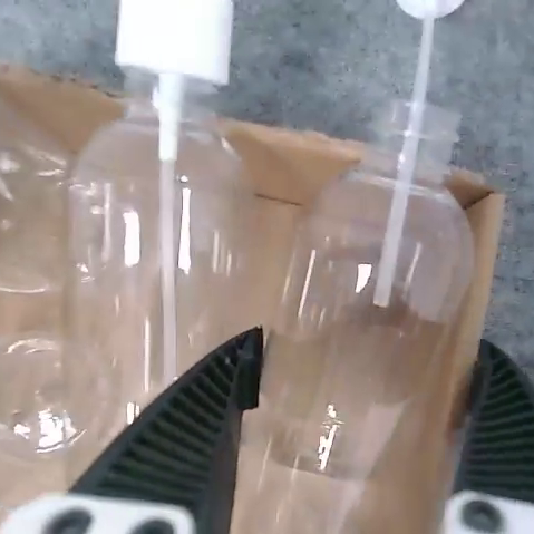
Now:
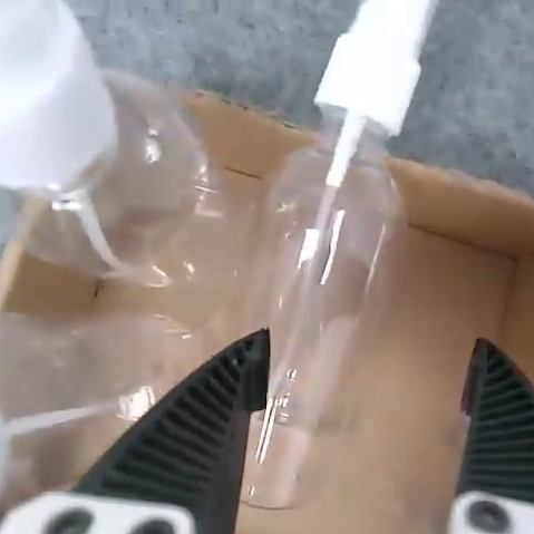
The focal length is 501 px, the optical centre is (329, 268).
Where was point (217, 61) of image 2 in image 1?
hidden
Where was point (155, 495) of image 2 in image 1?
on the gripper
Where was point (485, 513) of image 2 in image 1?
on the gripper
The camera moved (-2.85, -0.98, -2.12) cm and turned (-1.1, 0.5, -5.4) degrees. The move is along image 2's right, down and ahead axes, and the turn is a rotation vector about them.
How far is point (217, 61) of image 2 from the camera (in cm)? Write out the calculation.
In image 1: hidden, so can't triangulate
Estimated depth ~ 22.1 cm
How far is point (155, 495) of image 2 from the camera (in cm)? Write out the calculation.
In image 1: it moves with the camera, so can't triangulate
Estimated depth ~ 8.0 cm
